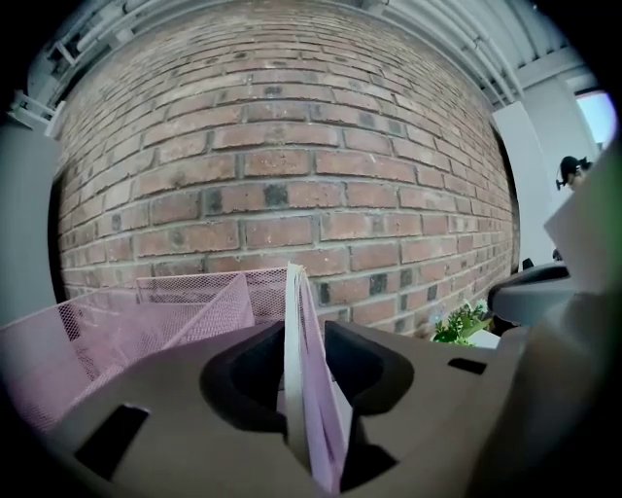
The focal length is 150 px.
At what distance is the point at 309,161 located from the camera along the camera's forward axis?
0.23 metres

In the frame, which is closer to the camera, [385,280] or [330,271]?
[330,271]

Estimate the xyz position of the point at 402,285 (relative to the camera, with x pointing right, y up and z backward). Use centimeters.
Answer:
(20.4, -8.0, -28.7)

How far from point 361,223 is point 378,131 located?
0.709 ft

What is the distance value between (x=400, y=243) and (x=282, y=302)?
0.26 metres

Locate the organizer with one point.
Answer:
(147, 322)

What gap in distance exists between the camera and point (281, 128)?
21.9 centimetres

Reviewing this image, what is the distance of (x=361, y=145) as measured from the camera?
0.25 m

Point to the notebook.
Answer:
[303, 371]

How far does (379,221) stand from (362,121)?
221 mm

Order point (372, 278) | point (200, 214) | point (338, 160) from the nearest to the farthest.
point (200, 214) → point (338, 160) → point (372, 278)

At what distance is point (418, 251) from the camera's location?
289mm

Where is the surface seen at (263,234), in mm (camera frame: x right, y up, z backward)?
(-74, 23, -229)

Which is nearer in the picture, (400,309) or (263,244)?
(263,244)

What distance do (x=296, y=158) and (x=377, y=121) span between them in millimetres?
220

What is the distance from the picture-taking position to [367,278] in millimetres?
268

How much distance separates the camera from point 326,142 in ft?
0.77

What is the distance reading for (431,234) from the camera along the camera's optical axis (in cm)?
29.4

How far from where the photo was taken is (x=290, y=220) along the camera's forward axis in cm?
23.5
